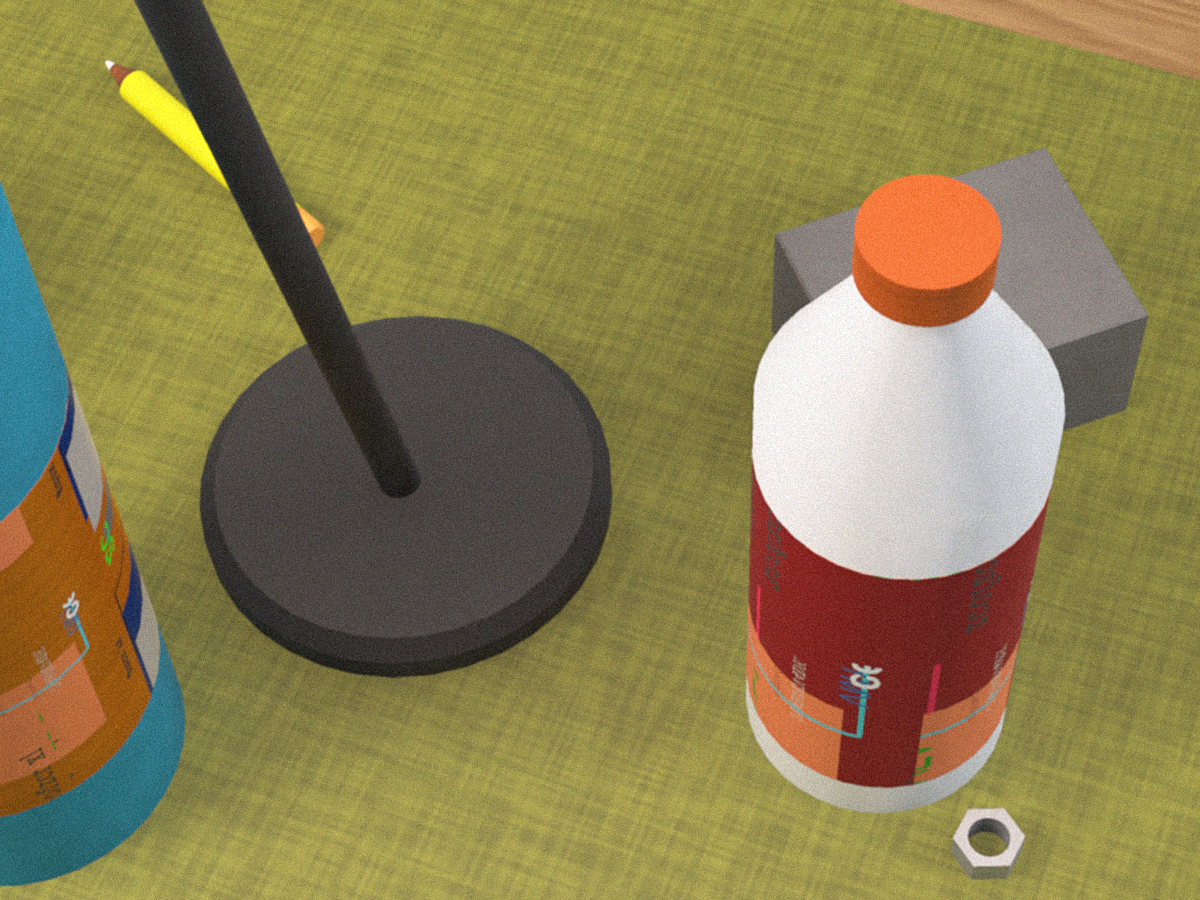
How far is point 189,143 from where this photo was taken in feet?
2.637

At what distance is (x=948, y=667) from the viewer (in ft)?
2.025

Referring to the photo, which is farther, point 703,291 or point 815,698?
point 703,291

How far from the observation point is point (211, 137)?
533 millimetres

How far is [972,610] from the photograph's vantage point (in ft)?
1.961

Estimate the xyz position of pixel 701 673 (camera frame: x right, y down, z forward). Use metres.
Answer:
(0.028, 0.061, 0.704)

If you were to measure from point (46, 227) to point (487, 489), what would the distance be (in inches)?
7.09

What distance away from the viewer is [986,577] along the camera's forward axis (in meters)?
0.587

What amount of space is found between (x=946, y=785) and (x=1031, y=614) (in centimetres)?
6.2

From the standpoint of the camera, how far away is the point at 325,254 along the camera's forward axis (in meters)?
0.789

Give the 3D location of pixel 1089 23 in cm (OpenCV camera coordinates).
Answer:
(37.1, -32.3, 195.8)

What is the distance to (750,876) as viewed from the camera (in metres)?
0.670

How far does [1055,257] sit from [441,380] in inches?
6.96

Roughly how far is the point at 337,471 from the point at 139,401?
0.248 feet

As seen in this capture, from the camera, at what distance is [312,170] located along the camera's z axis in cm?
80.7

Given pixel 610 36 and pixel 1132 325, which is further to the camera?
pixel 610 36

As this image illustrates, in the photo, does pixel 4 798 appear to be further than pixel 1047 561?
No

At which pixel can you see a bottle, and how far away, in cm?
[897, 508], 56.0 cm
